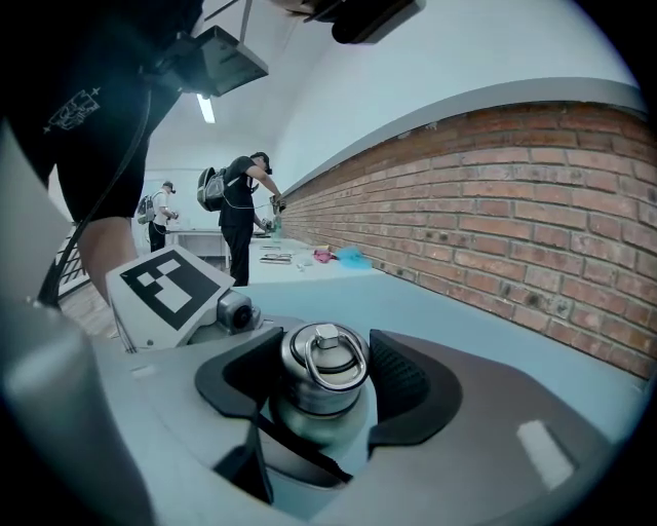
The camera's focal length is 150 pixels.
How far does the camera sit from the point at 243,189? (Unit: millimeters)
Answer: 1133
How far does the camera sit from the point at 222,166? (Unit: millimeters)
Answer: 2821
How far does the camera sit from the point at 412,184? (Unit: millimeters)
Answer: 564
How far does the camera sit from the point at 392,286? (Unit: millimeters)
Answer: 572
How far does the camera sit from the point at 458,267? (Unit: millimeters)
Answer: 435
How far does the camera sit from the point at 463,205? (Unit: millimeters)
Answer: 401
